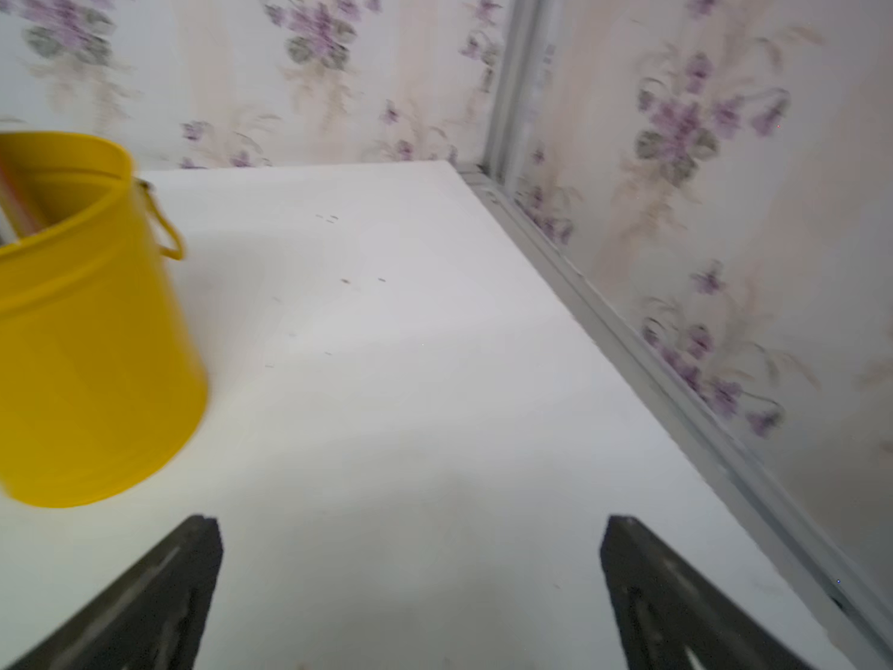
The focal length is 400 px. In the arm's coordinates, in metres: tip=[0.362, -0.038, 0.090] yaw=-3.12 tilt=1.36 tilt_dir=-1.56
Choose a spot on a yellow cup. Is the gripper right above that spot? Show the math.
Yellow cup: pixel (11, 356)
Spot straight below the gripper: (388, 650)
Error right in the picture ≈ -0.138 m
Error up in the picture ≈ 0.055 m
Picture right, in the arm's axes = (cos(yaw), sin(yaw)) = (cos(-3.12), sin(-3.12)) = (-1.000, -0.022)
Picture up, in the arm's axes = (-sin(yaw), cos(yaw)) = (0.022, -1.000)
Move = error right · picture right + error up · picture up = -0.138 · (-1.000, -0.022) + 0.055 · (0.022, -1.000) = (0.139, -0.052) m
Target = tip + move = (0.362, -0.038) + (0.139, -0.052) = (0.501, -0.090) m
Length of the move = √(0.139² + (-0.052)²) = 0.148 m
Lined up (within 0.02 m)? 0.148 ≥ 0.02, so no
